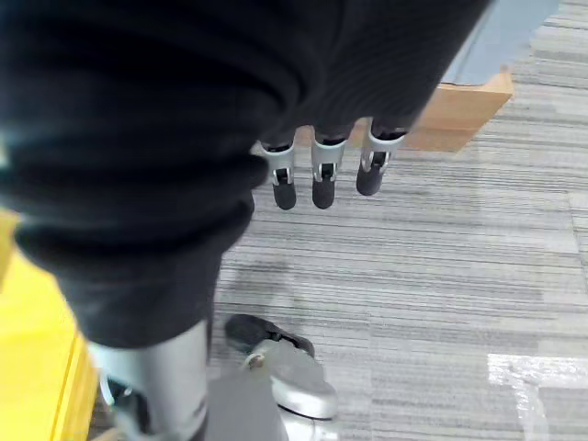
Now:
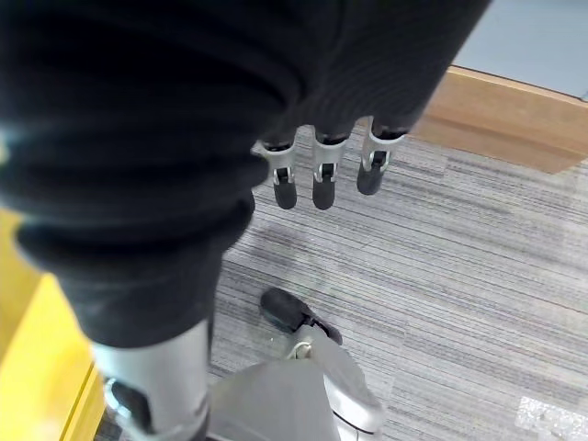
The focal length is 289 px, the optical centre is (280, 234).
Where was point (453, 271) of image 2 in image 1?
[396, 255]
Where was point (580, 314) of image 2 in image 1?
[514, 266]
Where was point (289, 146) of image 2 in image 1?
on the gripper
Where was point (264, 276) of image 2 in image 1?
[224, 305]
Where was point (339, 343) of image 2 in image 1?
[310, 351]
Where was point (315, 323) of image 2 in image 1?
[282, 338]
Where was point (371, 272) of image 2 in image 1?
[326, 275]
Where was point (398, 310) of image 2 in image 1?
[358, 304]
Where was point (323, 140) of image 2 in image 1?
on the gripper
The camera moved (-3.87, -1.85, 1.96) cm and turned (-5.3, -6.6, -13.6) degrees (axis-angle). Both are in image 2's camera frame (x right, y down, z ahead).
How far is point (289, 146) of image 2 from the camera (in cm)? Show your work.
Same point in image 1: it moves with the camera, so can't triangulate
Depth ≈ 17.3 cm
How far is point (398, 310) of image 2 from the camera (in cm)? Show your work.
Same point in image 1: (358, 304)
Lens distortion: small
Without the rotation = (358, 304) rotated by (5.3, 6.6, 13.6) degrees = (377, 299)
Disparity in x = 377 - 398 = -21 px
Pixels from centre = 377 - 280 = 97 px
Depth = (focal length * move right - pixels from centre * move ahead) / disparity = (289 * (-3.87) - 97 * 1.96) / (-21) = (-1118.43 - 190.12) / (-21) = -1308.55 / (-21) = 62.3 cm
